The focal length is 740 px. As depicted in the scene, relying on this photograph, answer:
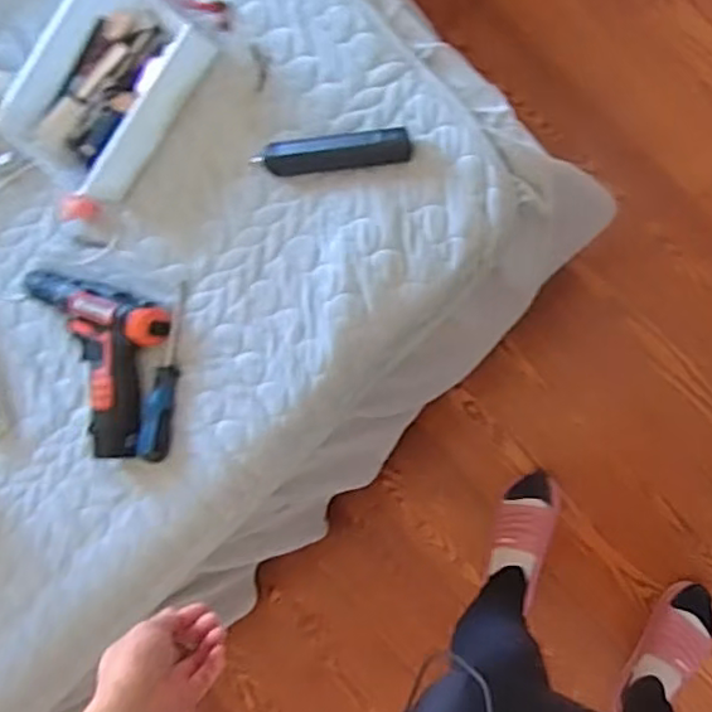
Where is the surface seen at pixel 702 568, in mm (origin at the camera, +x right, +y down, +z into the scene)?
(552, 342, 1073)

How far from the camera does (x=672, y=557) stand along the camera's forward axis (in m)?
1.097

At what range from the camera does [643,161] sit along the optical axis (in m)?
1.146

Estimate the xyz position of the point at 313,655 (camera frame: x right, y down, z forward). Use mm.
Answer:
(-60, 514, 1291)

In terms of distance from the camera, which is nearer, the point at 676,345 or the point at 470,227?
the point at 470,227

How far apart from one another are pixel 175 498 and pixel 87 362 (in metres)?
0.187

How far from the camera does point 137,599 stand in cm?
91.2

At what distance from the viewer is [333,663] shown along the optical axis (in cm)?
128.9

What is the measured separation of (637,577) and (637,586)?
0.014 m

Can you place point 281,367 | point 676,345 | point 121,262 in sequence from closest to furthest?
point 281,367, point 121,262, point 676,345

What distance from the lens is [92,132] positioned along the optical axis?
36.56 inches

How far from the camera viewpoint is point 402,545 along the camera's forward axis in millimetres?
1238

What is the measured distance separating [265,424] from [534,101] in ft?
2.380

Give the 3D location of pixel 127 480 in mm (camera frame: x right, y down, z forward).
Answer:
(-239, 142, 901)

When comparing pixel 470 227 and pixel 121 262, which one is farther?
pixel 121 262

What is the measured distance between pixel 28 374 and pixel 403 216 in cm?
49.4

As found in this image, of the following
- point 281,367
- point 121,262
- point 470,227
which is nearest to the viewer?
point 470,227

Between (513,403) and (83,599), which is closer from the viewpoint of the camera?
(83,599)

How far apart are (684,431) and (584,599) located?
317 mm

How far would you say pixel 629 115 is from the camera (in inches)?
45.21

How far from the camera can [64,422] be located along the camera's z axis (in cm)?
96.2

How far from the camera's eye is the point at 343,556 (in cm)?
127.1

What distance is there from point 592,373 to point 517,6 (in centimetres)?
62.3
